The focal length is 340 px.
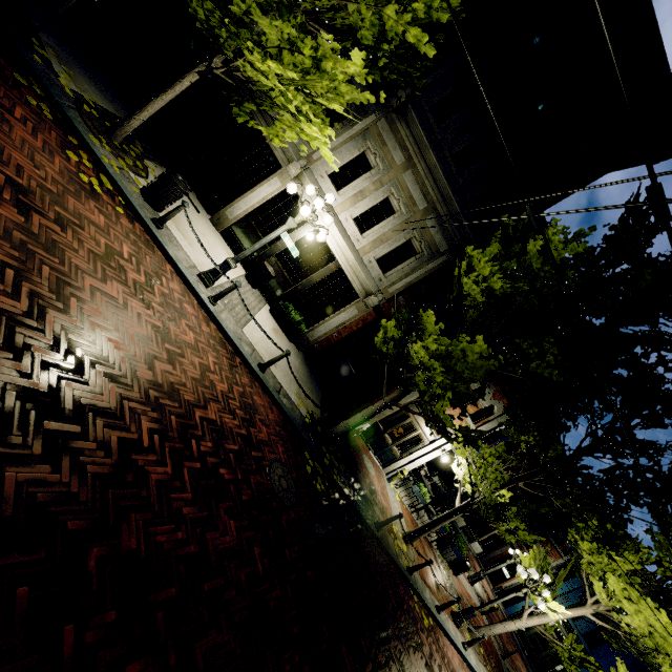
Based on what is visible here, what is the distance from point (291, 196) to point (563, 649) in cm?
1895

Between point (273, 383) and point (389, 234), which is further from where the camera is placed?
point (389, 234)

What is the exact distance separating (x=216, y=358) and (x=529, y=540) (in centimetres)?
998

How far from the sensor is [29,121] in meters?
5.56

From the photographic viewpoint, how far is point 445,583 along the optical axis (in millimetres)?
14156

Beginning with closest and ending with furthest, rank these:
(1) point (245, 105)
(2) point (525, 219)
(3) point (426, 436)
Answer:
(1) point (245, 105) < (2) point (525, 219) < (3) point (426, 436)

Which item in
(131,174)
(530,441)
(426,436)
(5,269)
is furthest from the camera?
(426,436)

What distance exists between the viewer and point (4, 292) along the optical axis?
3576mm

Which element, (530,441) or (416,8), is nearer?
(416,8)

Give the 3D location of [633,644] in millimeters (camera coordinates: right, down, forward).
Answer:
(9358, 9688, 10562)

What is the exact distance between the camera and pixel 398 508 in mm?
13547

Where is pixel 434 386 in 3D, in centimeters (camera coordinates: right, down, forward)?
(230, 119, 788)

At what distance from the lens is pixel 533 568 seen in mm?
12086

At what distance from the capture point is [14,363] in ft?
10.7

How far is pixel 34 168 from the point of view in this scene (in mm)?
5031

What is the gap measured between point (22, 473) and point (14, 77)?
23.0ft

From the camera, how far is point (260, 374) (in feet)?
26.9

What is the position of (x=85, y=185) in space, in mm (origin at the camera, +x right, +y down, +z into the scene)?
(-4492, -2703, 6027)

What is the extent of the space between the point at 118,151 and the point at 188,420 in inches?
259

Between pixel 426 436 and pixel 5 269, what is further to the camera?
pixel 426 436

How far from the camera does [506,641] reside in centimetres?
2123

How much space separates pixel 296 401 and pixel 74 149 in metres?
7.30

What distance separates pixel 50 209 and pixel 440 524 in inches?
518
